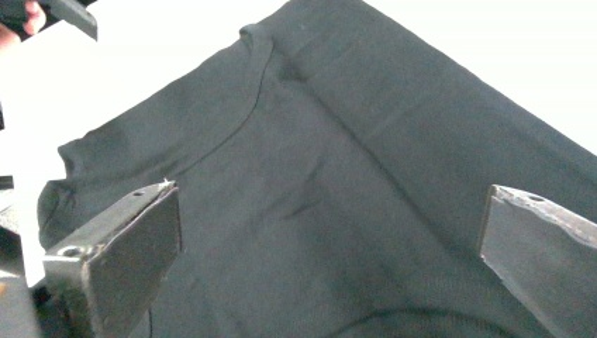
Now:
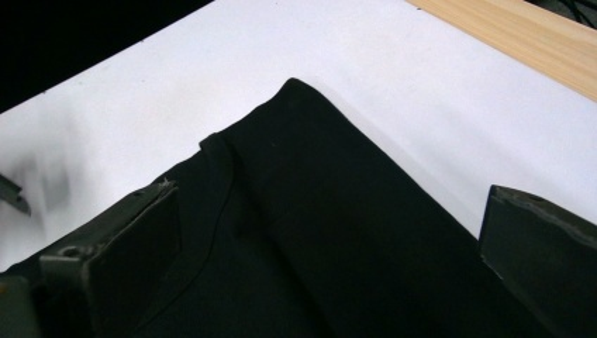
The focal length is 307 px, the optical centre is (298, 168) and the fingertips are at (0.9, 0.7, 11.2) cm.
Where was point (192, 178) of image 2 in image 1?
[235, 56]
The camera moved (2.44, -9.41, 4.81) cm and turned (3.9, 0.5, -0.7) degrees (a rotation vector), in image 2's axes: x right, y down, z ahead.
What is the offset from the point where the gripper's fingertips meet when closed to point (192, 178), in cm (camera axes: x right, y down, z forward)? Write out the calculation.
In image 1: (235, 56)
Lens distortion: small
Corrected for the turn = (235, 56) rotated by (-3.9, -0.5, 0.7) degrees = (235, 78)
Parallax in y = 78 − 178 = -100 px
Pixels from centre = 78 − 168 = -90 px
Depth = (focal length × move down − pixels from centre × move ahead) ÷ parallax = (307 × (-9.41) − (-90) × 4.81) ÷ (-100) = (-2888.87 − (-432.9)) ÷ (-100) = -2455.97 ÷ (-100) = 24.6 cm
Right of the camera = (x − centre x) × depth ÷ focal length = (192 − 298) × 24.6 ÷ 307 = -8.5 cm
Down from the camera = (y − centre y) × depth ÷ focal length = (178 − 168) × 24.6 ÷ 307 = 0.8 cm
Offset = (right, down, depth) − fingertips = (-8.5, 0.8, 24.6) − (0.9, 0.7, 11.2) = (-9.4, 0.1, 13.4) cm
Would the fingertips close on that exact spot? no
